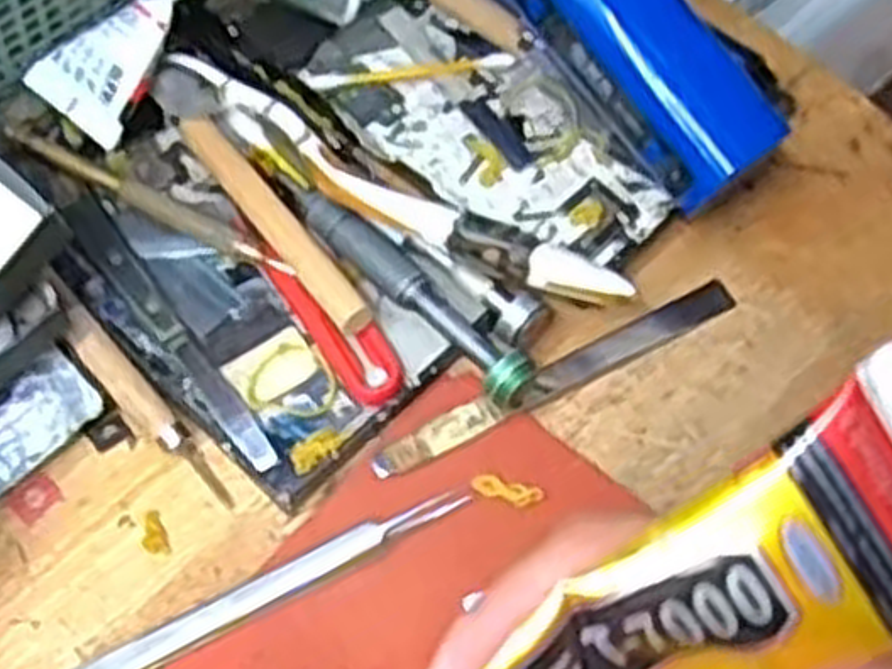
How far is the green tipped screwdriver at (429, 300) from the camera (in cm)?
40.4
